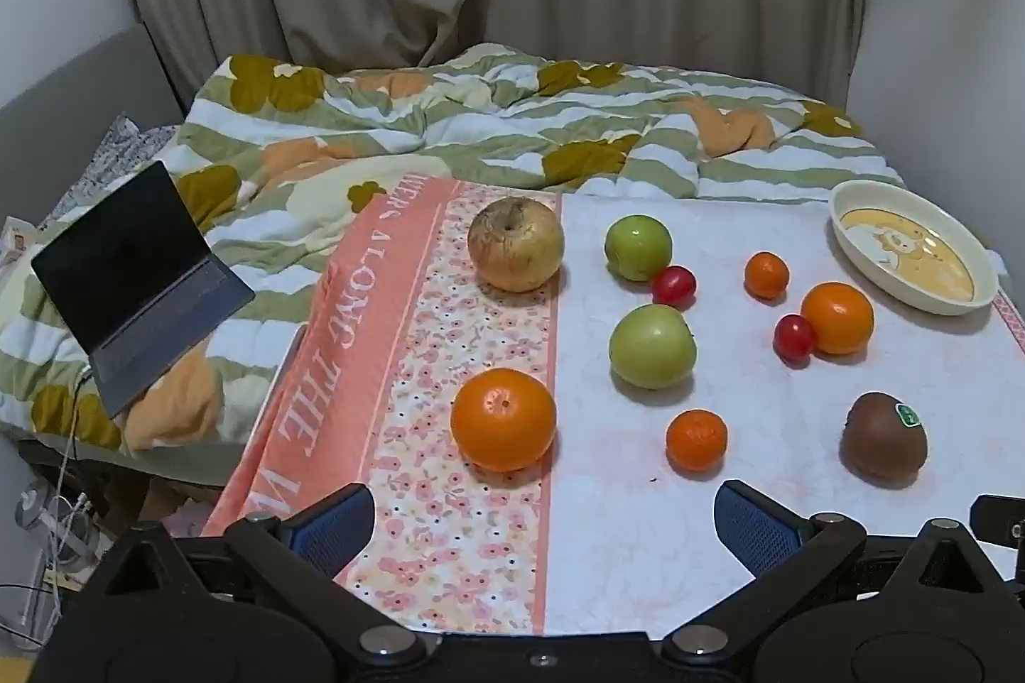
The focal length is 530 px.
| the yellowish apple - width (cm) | 7.0 |
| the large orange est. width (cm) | 5.8 |
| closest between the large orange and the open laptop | large orange |
